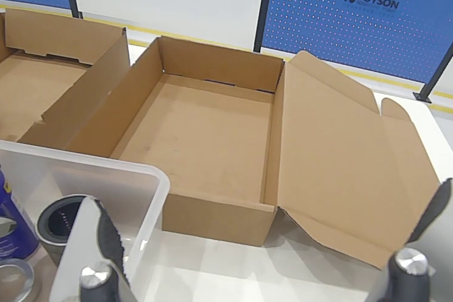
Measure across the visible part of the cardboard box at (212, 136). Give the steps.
Real span: about 52.8 cm
Edges: (49, 109), (436, 175)
Span in pixels = sqrt((436 - 49)^2 + (175 - 109)^2) = 393 px
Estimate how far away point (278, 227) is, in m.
0.337
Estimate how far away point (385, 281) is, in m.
0.080
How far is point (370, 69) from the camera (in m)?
2.382
